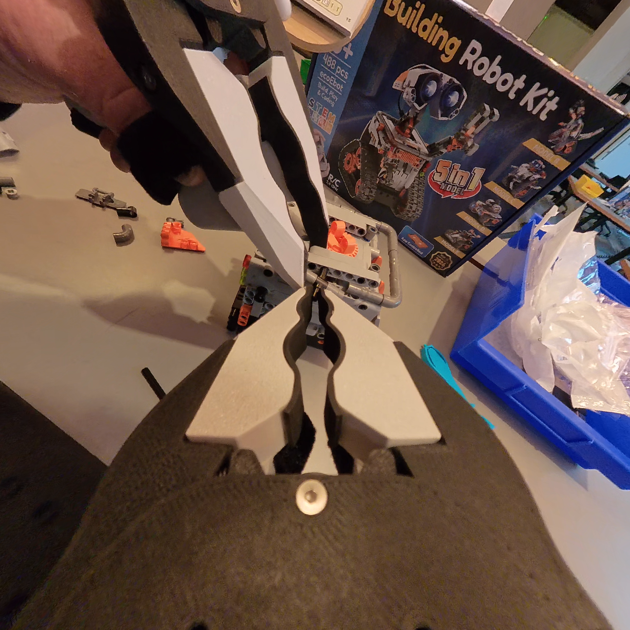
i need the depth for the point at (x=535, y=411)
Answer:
0.270 m.
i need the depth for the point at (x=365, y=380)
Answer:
0.079 m.
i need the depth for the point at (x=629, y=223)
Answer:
2.865 m.
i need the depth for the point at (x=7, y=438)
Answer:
0.137 m.
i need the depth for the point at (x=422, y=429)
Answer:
0.066 m.
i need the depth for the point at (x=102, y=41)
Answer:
0.090 m.
